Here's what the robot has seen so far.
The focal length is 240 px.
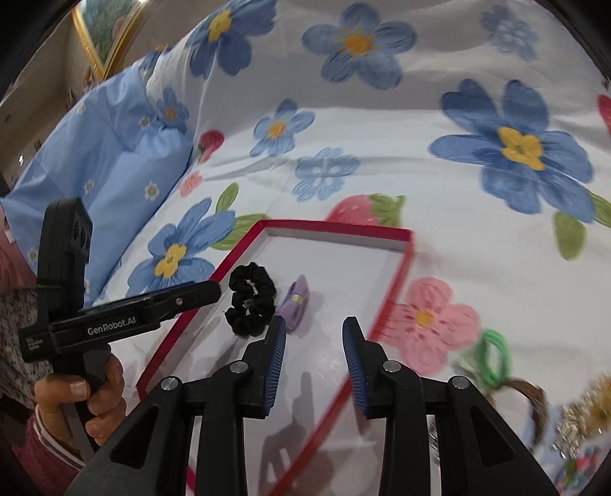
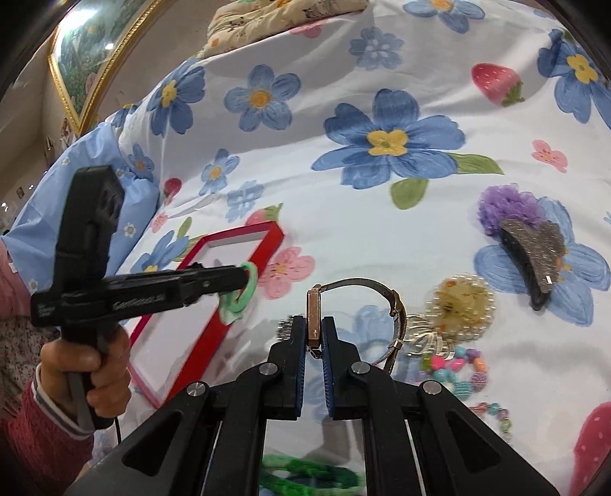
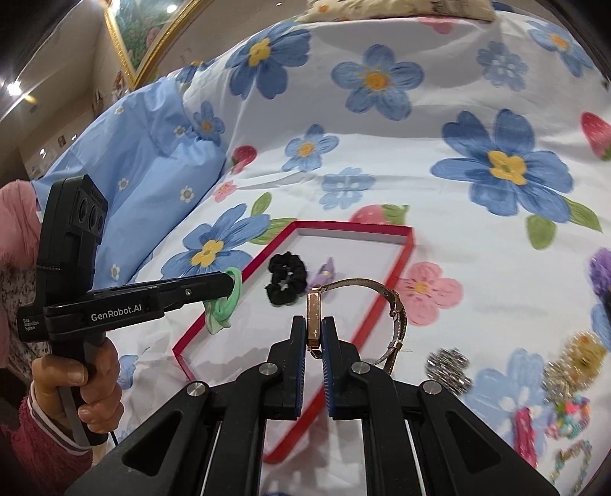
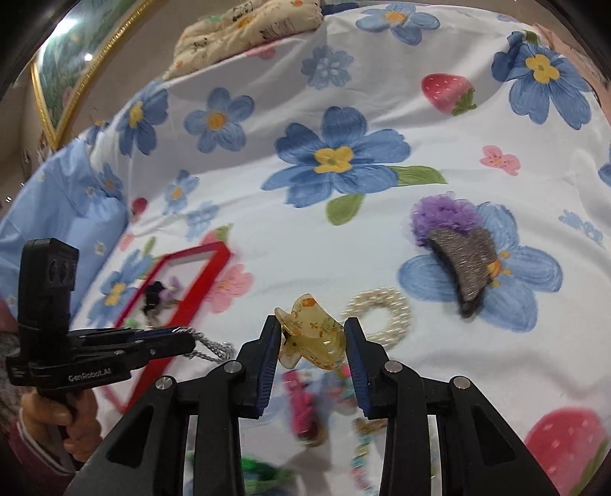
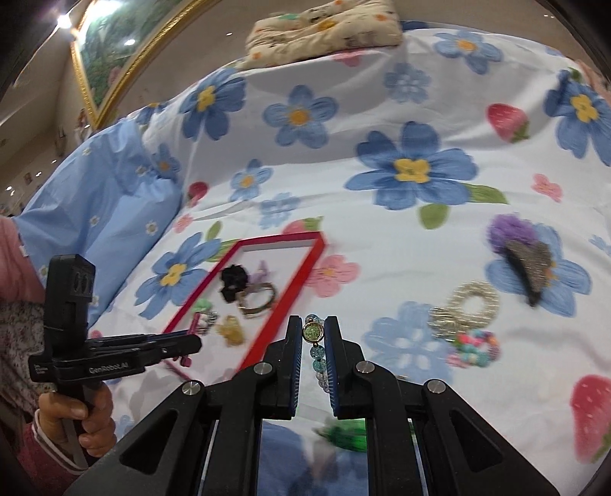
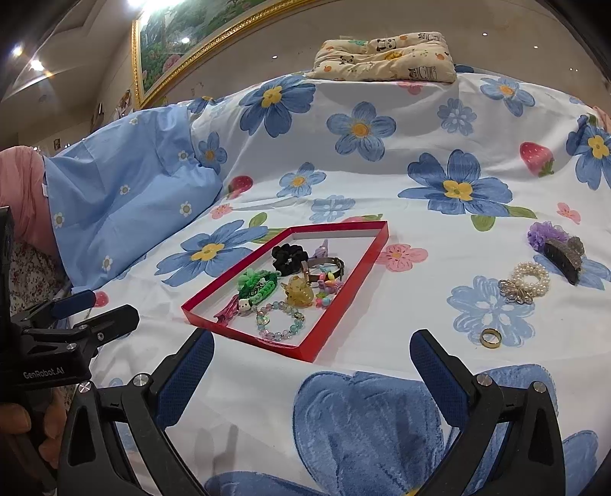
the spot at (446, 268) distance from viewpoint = 269 mm
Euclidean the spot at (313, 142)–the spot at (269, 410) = 637 mm
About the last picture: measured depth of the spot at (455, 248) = 296 mm
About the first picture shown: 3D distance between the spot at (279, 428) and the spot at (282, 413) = 14 mm
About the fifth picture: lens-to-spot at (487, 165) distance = 354 mm
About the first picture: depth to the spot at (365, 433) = 128 mm
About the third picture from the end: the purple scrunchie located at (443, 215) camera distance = 213 mm
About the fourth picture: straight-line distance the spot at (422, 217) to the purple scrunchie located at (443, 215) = 23 mm
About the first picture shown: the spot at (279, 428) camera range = 148 mm
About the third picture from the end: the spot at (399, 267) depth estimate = 220 mm
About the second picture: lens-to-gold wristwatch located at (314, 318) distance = 121 mm
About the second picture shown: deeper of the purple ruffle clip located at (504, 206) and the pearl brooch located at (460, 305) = The purple ruffle clip
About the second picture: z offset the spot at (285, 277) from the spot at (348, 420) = 135 mm
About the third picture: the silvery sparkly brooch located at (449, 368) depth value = 159 mm
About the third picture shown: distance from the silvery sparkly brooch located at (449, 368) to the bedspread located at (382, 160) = 373 mm
